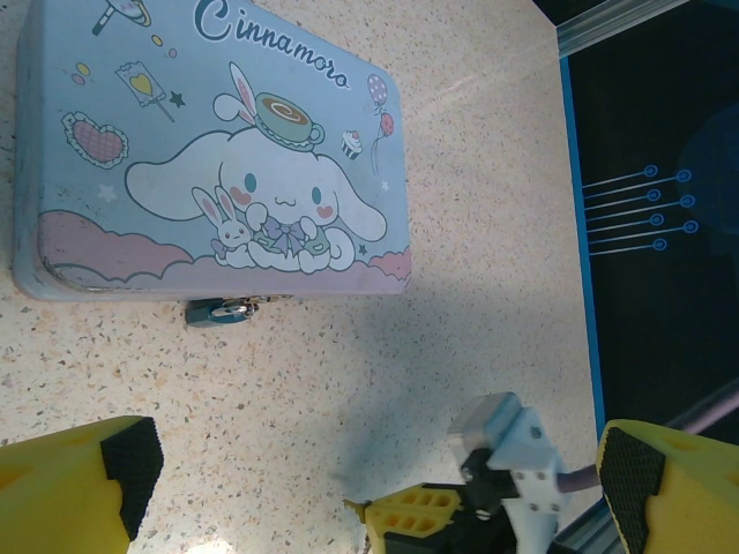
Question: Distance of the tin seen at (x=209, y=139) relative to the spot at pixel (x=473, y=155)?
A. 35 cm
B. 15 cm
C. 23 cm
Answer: A.

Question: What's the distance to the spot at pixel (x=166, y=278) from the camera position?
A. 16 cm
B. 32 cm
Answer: A.

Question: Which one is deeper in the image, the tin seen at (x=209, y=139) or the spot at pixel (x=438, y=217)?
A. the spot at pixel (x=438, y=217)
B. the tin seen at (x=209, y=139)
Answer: A.

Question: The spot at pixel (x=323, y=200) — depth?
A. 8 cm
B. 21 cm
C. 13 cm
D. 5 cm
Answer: B.

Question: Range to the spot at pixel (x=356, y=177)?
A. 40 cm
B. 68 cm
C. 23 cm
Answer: C.

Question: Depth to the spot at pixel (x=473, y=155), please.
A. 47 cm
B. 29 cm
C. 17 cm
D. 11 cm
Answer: A.

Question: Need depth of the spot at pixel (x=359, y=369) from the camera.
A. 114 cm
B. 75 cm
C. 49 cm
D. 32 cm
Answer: D.

